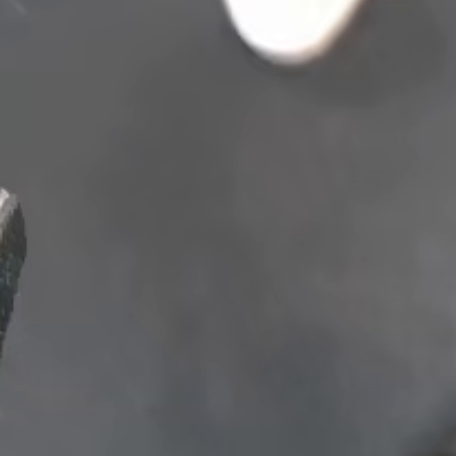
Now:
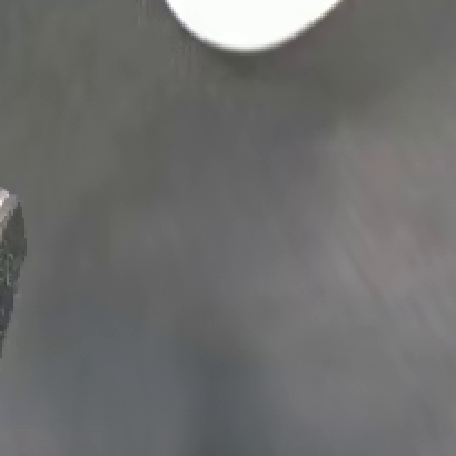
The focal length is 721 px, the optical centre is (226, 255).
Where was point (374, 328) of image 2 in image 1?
[344, 236]
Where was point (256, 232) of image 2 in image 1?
[272, 165]
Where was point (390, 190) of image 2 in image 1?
[366, 150]
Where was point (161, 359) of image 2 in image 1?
[197, 233]
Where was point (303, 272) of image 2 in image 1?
[300, 194]
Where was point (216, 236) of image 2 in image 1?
[245, 164]
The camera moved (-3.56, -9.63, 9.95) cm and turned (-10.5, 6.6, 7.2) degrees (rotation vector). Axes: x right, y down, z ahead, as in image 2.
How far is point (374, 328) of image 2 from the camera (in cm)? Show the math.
Same point in image 1: (344, 236)
Lens distortion: small
With the camera's turn undone = (344, 236) rotated by (10.5, -6.6, -7.2) degrees = (250, 93)
Shift in y = 93 - 328 = -235 px
Pixels from centre = 93 - 255 = -162 px
Depth = (focal length * move down - pixels from centre * move ahead) / shift = (721 * (-9.63) - (-162) * 9.95) / (-235) = (-6943.23 - (-1611.9)) / (-235) = -5331.33 / (-235) = 22.7 cm
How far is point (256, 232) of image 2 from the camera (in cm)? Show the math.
Same point in image 1: (272, 165)
Lens distortion: small
With the camera's turn undone = (272, 165) rotated by (10.5, -6.6, -7.2) degrees = (168, 26)
Shift in y = 26 - 232 = -206 px
Pixels from centre = 26 - 255 = -229 px
Depth = (focal length * move down - pixels from centre * move ahead) / shift = (721 * (-9.63) - (-229) * 9.95) / (-206) = (-6943.23 - (-2278.55)) / (-206) = -4664.68 / (-206) = 22.6 cm
